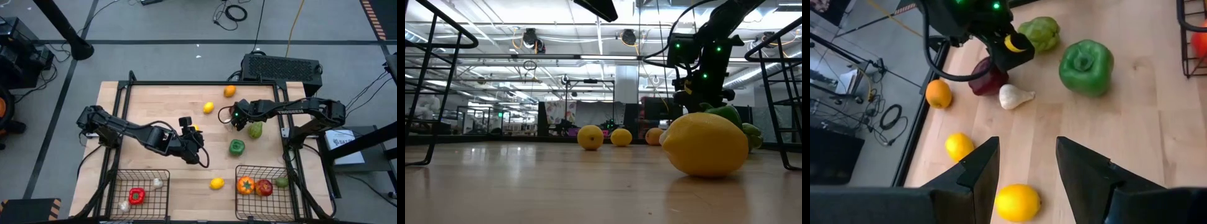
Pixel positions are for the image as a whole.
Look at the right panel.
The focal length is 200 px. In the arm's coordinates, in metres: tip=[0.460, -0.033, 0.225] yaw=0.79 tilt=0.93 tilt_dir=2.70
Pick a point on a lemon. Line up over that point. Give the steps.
Lemon: at (1017, 202)
Going straight down, the gripper lands at: (1083, 196)
Error right in the image ~ -0.086 m
Error up in the image ~ -0.007 m
Image right, in the arm's axes = (cos(yaw), sin(yaw)) = (cos(0.79), sin(0.79)) = (0.704, 0.710)
Image up, in the arm's axes = (-sin(yaw), cos(yaw)) = (-0.710, 0.704)
Move = error right * image right + error up * image up = -0.086 * (0.704, 0.710) + (-0.007) * (-0.710, 0.704) = (-0.056, -0.066) m
Goal = tip + move = (0.460, -0.033) + (-0.056, -0.066) = (0.404, -0.099) m
Length of the move = sqrt((-0.056)**2 + (-0.066)**2) = 0.087 m
Lined up already (within 0.02 m)? 0.087 >= 0.02, so no
